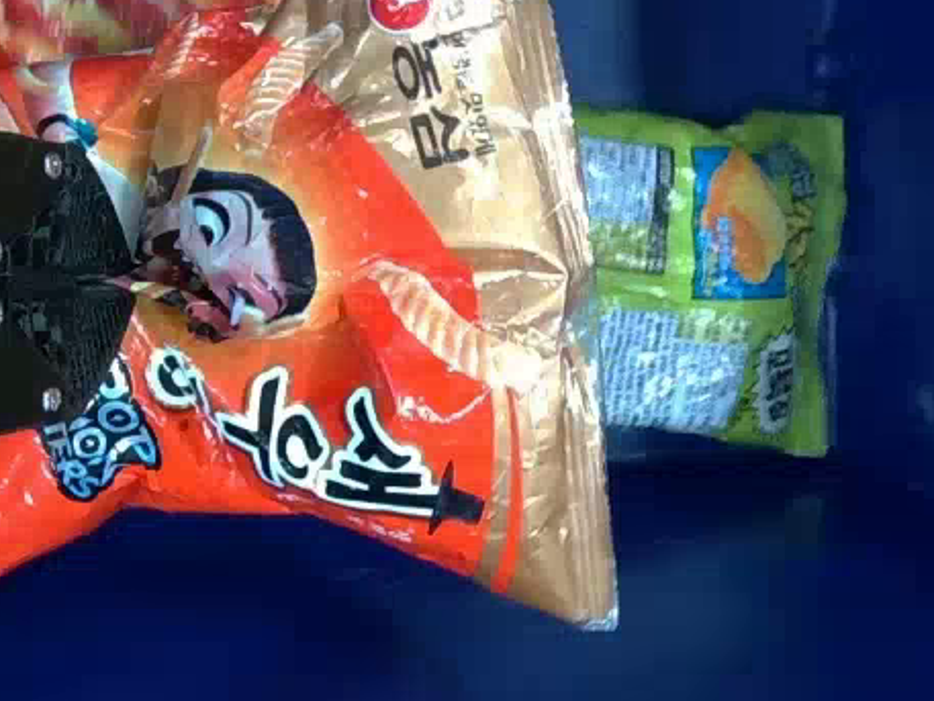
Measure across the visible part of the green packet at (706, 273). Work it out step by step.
True size: about 14.0 cm
Edge pixels: (701, 431), (711, 129)
Apparent size = sqrt((711 - 701)^2 + (431 - 129)^2) = 302 px
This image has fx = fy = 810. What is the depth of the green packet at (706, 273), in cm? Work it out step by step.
Depth = focal length * true size / apparent size = 810 * 14.0 / 302 = 37.5 cm
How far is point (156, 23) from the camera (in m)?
0.324
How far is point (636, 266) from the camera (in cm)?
35.0
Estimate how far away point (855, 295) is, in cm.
40.1
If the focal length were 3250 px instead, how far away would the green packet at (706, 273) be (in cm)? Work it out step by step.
Depth = focal length * true size / apparent size = 3250 * 14.0 / 302 = 150.7 cm
